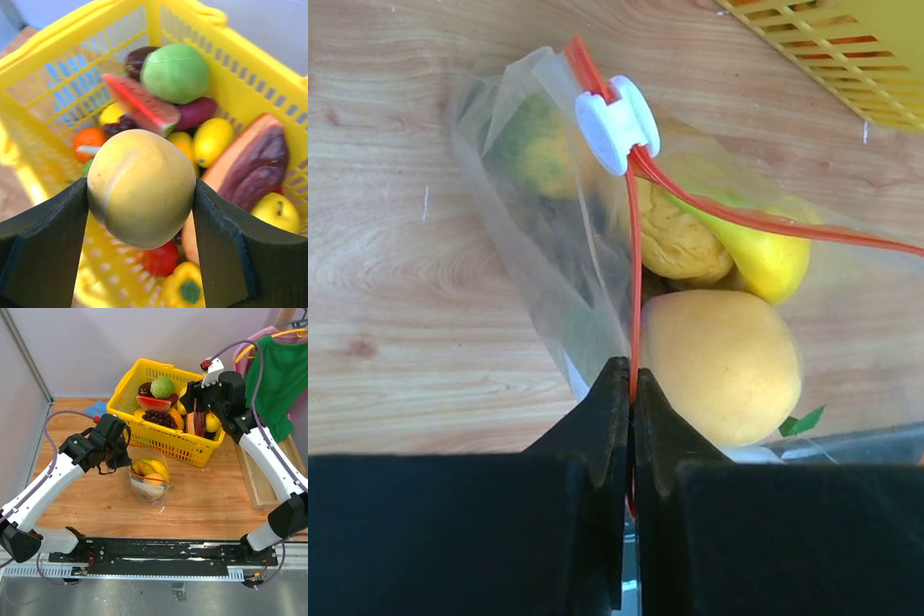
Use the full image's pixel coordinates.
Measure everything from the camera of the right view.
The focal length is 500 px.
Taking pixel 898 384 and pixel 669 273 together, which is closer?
pixel 669 273

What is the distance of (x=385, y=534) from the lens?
0.104 feet

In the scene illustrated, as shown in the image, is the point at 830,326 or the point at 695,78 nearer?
the point at 695,78

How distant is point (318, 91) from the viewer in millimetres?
283

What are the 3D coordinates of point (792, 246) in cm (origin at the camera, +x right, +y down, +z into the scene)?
(7.9, -2.7, 22.3)

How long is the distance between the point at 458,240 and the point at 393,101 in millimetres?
88

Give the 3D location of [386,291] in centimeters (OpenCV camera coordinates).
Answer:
(-14.7, -1.0, 32.6)

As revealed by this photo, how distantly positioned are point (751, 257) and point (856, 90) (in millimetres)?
208

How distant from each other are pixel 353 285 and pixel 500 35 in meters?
0.178

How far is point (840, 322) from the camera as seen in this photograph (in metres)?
0.463

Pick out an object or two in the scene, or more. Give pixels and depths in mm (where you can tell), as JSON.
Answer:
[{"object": "green fruit", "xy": [536, 142]}, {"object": "orange-red zipper", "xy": [634, 257]}, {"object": "yellow-orange fruit", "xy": [721, 366], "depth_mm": 215}, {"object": "banana", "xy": [766, 250], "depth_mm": 220}, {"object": "tan wrinkled ball", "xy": [683, 245], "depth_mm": 226}]

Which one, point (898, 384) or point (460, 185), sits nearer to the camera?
point (460, 185)

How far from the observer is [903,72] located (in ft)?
0.926

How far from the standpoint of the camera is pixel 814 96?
1.252 ft

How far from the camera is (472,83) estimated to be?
0.305 meters

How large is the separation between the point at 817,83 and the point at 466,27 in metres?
0.257

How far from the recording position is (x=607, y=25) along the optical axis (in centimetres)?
32.0

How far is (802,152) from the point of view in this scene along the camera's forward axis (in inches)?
15.49
